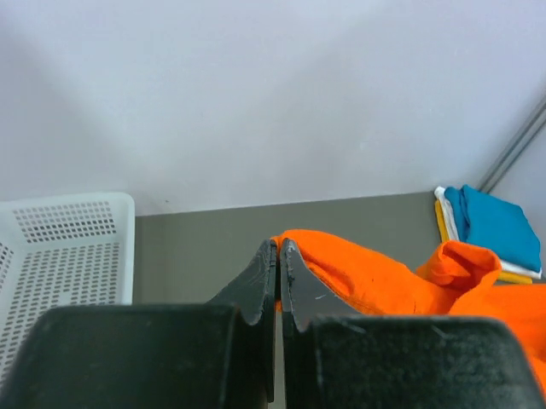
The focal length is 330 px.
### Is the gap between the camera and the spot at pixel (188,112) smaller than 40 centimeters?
Nope

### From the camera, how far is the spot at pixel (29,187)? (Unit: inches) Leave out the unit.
24.8

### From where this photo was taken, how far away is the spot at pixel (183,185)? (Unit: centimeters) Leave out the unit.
71.2

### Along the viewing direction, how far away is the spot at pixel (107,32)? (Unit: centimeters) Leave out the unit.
46.9

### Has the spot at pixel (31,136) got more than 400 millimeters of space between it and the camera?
Yep

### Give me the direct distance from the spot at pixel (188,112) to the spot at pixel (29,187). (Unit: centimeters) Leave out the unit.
34.7

